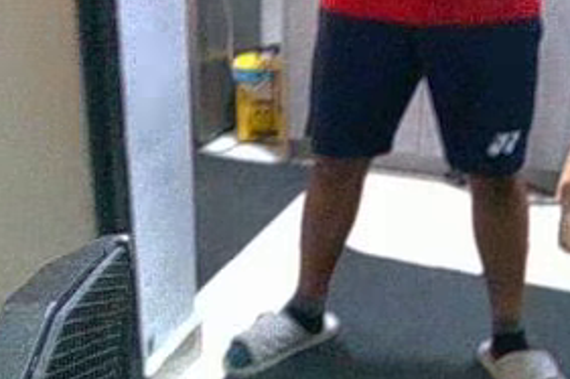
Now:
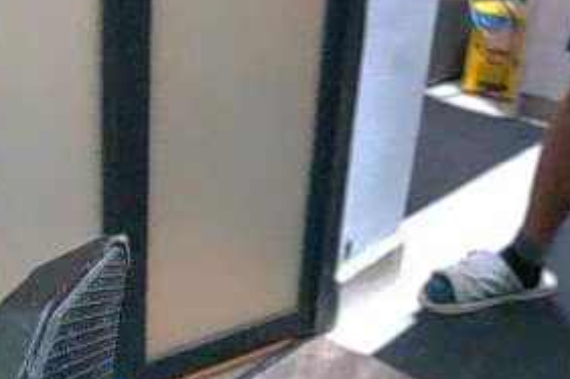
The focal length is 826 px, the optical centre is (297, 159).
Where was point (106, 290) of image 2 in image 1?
on the gripper
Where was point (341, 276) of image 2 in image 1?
[149, 371]
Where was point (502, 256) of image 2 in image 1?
[284, 313]
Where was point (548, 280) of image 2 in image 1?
[330, 322]
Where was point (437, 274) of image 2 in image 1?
[235, 342]
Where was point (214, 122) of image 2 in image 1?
[7, 279]
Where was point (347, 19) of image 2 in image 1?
[111, 159]
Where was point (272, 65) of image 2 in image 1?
[52, 216]
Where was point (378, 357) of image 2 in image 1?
out of view
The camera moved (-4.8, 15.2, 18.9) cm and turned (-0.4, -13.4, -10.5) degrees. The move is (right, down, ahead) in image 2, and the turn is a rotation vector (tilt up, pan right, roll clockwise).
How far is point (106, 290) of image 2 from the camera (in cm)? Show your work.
Match in image 1: it moves with the camera, so can't triangulate
Estimated depth ≈ 10.4 cm
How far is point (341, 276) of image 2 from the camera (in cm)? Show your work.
Match in image 1: (149, 371)
Lens distortion: small
Corrected for the turn = (149, 371) rotated by (0.4, 13.4, 10.5) degrees = (308, 348)
Shift in y = 348 − 276 = 72 px
Pixels from centre = 348 − 159 = 189 px
Depth = (focal length × move down − pixels from centre × move ahead) / shift = (826 × 15.2 − 189 × 18.9) / 72 = (12555.2 − 3572.1) / 72 = 8983.1 / 72 = 124.8 cm
